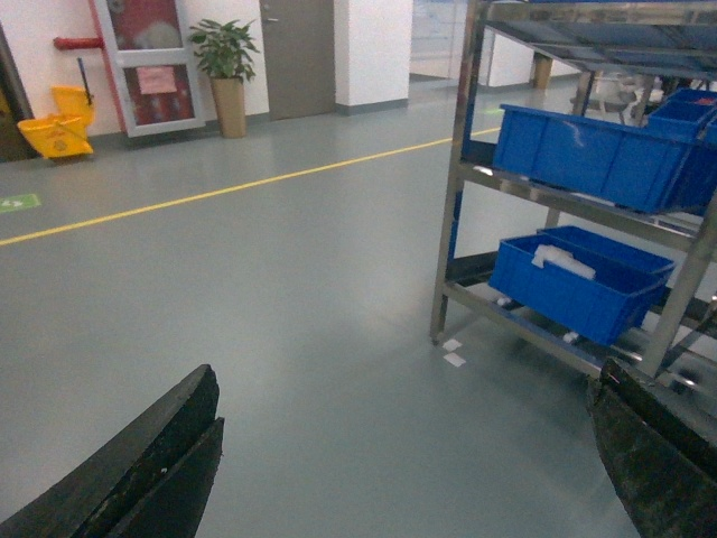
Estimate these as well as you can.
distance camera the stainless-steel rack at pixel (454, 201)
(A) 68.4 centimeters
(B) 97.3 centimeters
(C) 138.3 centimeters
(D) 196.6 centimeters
(C)
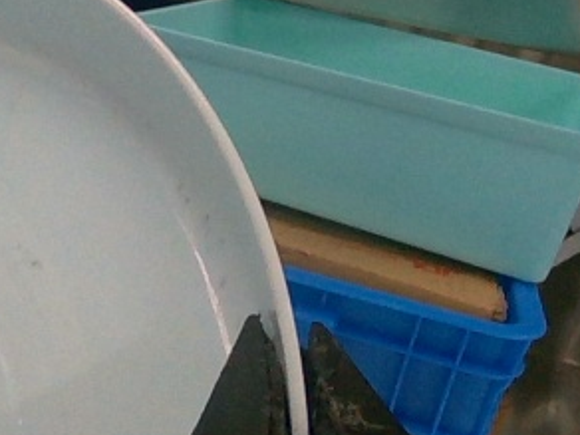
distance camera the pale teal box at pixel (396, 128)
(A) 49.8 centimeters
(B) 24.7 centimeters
(A)
